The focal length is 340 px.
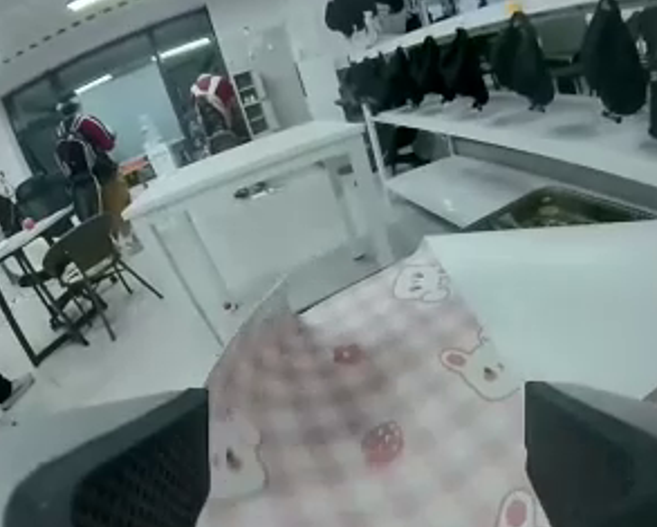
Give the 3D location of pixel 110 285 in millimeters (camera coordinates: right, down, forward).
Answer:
(-1810, 218, 2610)

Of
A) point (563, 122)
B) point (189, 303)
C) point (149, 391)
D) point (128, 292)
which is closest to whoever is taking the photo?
point (563, 122)

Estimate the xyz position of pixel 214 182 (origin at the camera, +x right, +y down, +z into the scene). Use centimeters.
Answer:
(-35.3, -24.1, 99.2)

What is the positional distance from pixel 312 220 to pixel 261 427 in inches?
87.30

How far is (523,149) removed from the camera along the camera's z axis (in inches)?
35.04

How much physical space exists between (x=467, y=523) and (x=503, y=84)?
92.8 centimetres

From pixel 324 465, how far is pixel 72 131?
3512 millimetres

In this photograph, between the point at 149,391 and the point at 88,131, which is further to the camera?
the point at 88,131

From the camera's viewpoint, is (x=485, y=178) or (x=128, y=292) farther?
(x=128, y=292)

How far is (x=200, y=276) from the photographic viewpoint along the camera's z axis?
225.1cm

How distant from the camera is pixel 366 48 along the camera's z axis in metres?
1.571

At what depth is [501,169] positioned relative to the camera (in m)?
1.774

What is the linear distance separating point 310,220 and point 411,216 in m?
0.797

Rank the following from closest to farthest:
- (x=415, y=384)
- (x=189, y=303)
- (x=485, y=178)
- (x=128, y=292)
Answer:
(x=415, y=384), (x=189, y=303), (x=485, y=178), (x=128, y=292)

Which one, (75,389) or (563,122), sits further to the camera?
(75,389)

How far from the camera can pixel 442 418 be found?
0.270 metres

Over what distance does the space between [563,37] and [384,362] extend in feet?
6.277

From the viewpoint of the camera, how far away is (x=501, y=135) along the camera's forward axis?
3.147 ft

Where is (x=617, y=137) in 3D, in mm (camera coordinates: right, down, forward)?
(772, -322, 667)

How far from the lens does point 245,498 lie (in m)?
0.260

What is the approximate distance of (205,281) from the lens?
217.9 cm

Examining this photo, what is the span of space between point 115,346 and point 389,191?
6.487 feet

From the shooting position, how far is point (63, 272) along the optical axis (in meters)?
1.894
